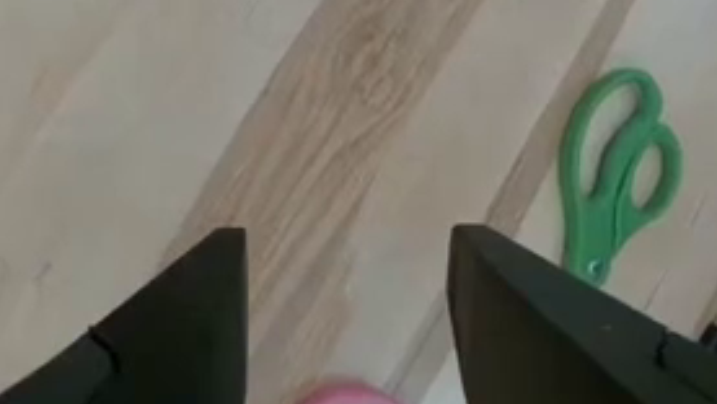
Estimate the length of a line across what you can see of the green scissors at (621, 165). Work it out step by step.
Physical span ~ 6.3 cm
Opposite edges: (621, 71), (621, 247)
Span in the image = 247 - 71 = 176 px
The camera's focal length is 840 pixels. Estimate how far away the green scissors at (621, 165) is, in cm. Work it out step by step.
Distance from the camera = focal length * physical span / span in the image = 840 * 6.3 / 176 = 30.1 cm
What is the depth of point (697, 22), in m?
0.314
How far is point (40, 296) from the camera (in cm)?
21.1
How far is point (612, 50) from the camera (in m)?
0.296
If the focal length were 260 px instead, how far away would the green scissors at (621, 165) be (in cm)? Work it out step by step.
Distance from the camera = focal length * physical span / span in the image = 260 * 6.3 / 176 = 9.3 cm
